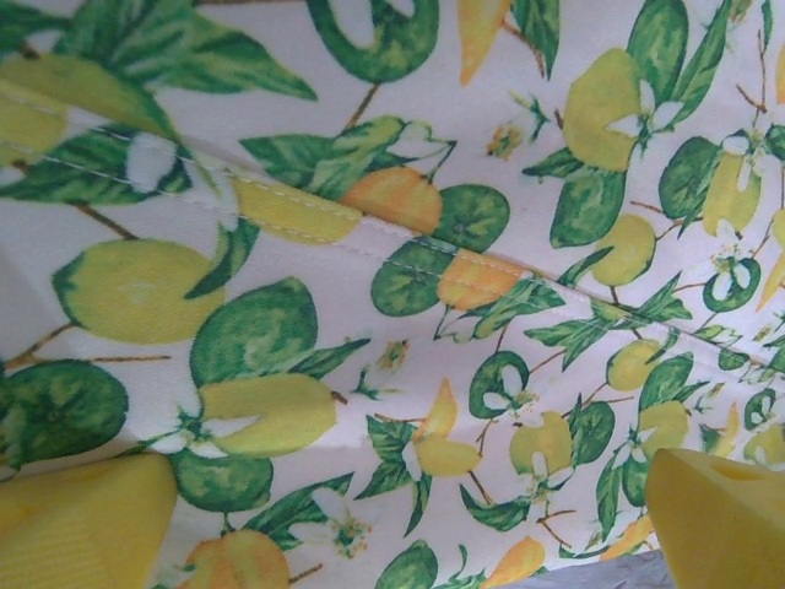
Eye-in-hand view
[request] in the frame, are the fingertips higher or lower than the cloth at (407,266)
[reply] lower
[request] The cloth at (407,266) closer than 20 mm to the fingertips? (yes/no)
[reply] no
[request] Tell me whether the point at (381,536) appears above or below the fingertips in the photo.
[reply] below
